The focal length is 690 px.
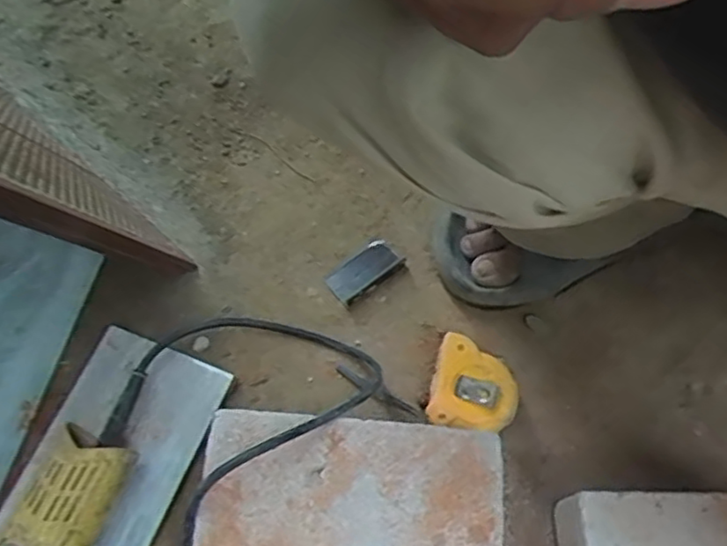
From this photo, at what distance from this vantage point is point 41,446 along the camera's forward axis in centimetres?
53.5

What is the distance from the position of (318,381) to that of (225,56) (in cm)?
34.9

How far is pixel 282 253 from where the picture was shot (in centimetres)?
60.6

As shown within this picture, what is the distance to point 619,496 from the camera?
0.449 meters

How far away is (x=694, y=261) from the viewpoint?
1.966 ft

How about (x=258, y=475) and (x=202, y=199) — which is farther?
(x=202, y=199)

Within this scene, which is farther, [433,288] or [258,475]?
[433,288]

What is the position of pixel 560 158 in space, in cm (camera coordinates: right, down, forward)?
(7.0, -4.1, 24.4)

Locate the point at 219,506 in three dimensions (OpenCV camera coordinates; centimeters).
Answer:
(-9.3, 15.1, 44.7)

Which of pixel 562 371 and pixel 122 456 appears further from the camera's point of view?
pixel 562 371

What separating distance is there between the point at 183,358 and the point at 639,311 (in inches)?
14.99

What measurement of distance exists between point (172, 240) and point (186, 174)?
74mm

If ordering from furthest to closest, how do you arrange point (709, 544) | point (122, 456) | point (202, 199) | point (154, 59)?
point (154, 59) > point (202, 199) > point (122, 456) > point (709, 544)

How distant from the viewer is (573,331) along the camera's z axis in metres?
0.577

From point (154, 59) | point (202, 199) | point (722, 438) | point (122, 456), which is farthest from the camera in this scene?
point (154, 59)

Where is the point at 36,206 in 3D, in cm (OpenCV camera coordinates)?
(-19.2, -3.9, 40.6)

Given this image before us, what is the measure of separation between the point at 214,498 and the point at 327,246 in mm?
243

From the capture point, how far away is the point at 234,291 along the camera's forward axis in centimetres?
59.6

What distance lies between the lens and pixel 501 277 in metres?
0.564

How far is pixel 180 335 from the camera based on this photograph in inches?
21.95

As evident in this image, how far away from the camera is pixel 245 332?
1.884ft

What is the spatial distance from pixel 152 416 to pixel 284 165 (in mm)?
254

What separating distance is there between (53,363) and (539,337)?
403mm
